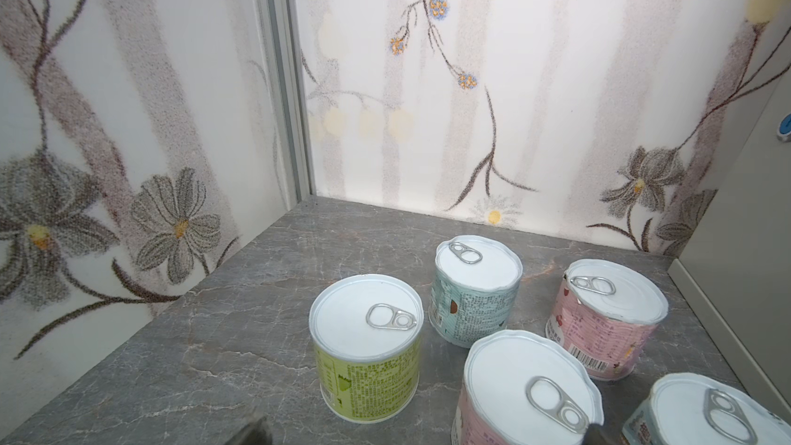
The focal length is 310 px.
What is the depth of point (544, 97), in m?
0.41
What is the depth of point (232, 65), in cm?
36.4
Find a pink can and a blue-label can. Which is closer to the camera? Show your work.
Pink can: at (611, 307), depth ≈ 23.5 cm
Blue-label can: at (476, 266), depth ≈ 26.4 cm
Comparison: 23.5 < 26.4
Answer: pink can
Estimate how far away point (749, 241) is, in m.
0.29
